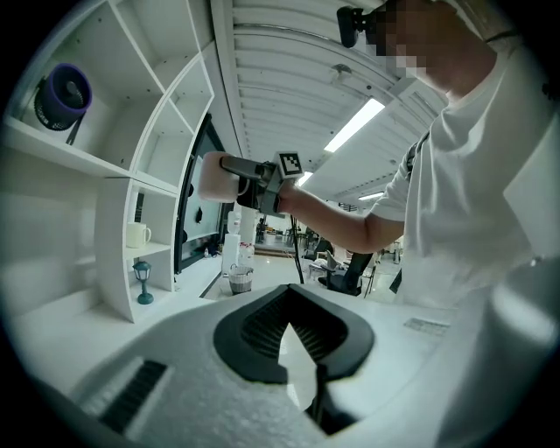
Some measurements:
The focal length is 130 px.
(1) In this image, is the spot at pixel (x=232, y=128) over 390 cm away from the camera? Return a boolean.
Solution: false
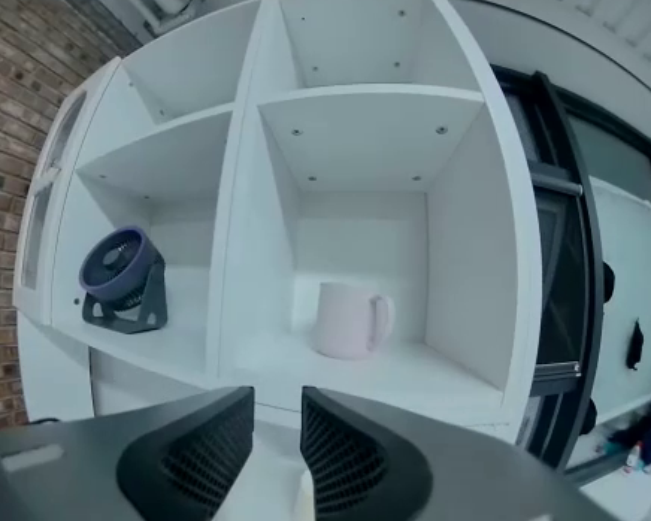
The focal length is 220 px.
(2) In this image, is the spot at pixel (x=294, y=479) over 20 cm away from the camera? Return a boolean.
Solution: true
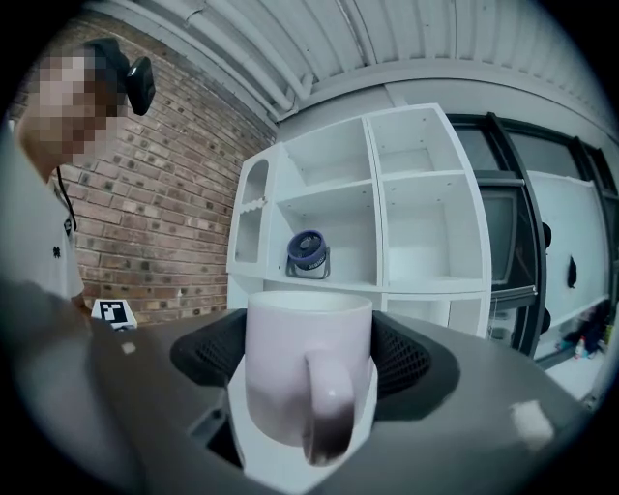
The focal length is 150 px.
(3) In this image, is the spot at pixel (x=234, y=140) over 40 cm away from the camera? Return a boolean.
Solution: true
